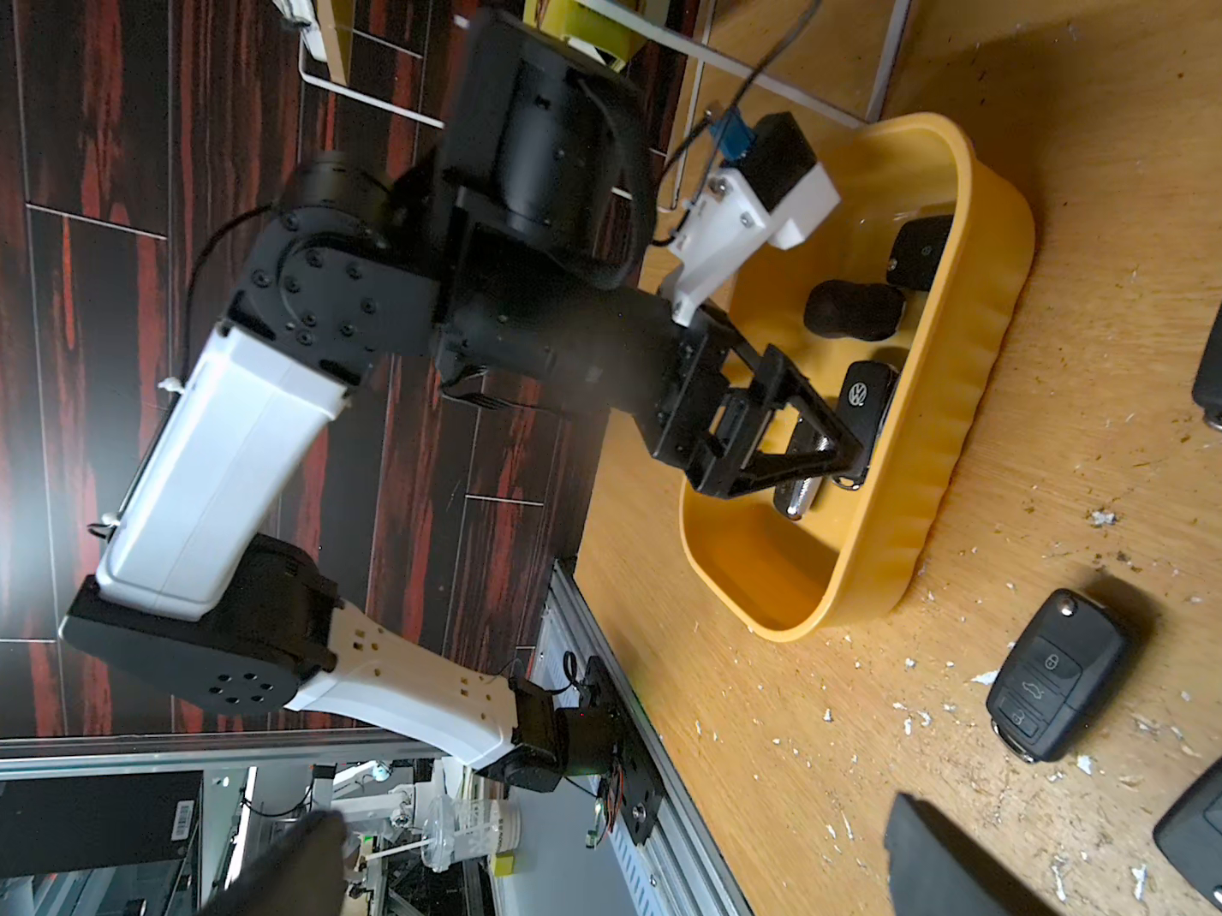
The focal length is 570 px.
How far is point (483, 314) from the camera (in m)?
0.247
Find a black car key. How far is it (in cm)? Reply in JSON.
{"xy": [1064, 665], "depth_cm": 22.1}
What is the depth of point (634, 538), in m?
0.626
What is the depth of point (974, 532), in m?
0.276
